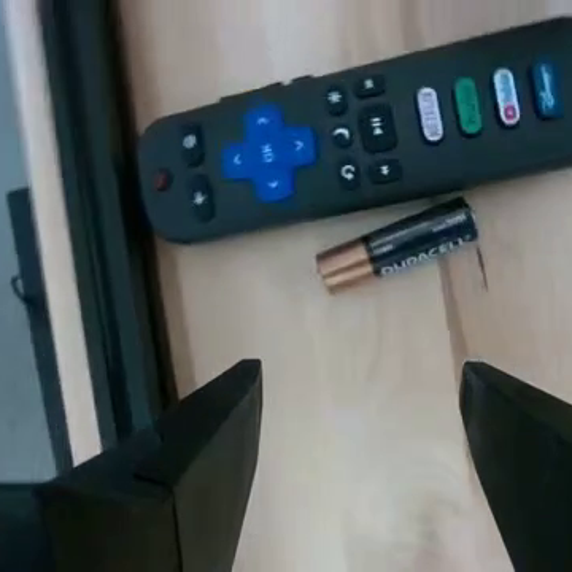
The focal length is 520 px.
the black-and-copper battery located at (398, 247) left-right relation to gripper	right
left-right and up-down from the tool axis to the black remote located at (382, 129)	right: 1 cm, then up: 5 cm
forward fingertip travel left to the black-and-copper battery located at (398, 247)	5 cm
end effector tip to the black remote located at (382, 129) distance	7 cm
